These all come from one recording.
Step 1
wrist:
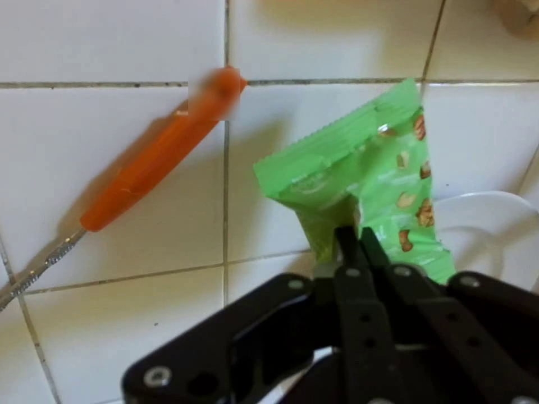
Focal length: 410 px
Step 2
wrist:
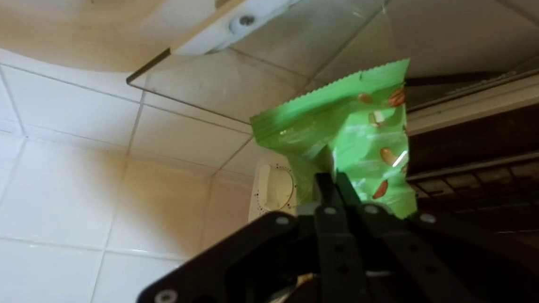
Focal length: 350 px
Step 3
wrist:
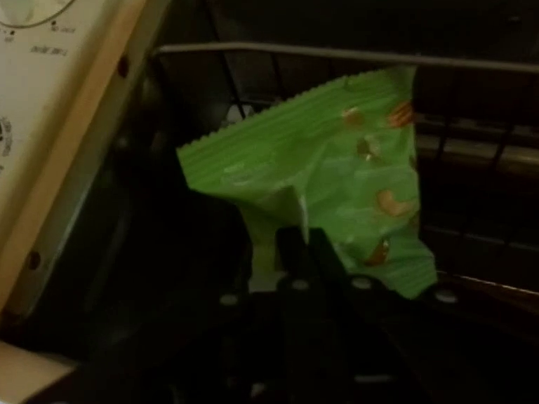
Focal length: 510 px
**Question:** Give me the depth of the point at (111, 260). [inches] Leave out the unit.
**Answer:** 8.0

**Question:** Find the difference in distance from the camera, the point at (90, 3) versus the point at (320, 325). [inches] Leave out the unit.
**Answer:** 3.2

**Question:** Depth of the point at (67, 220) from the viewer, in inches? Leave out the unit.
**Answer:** 6.9

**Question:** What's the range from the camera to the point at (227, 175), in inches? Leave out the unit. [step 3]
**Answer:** 6.1

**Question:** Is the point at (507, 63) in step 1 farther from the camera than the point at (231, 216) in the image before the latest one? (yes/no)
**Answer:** No

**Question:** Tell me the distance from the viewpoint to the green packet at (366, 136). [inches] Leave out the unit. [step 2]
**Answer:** 6.2

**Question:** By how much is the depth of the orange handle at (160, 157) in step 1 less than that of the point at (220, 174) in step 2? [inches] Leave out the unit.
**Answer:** 11.4

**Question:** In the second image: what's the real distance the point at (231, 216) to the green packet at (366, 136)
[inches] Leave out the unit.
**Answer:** 13.8

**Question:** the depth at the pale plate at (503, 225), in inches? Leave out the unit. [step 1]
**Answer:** 11.3

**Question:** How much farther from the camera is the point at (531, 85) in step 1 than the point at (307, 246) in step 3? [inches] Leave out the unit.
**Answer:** 3.7

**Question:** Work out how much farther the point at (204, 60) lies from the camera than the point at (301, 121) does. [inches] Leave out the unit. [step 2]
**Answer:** 4.0

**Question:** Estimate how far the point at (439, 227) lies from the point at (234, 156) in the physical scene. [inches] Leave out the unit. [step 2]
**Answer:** 12.8

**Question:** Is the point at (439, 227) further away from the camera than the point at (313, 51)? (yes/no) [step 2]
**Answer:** No

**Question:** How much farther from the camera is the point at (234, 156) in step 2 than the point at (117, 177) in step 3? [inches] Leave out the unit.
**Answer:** 8.9

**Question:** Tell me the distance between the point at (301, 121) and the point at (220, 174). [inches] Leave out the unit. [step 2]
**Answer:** 13.2

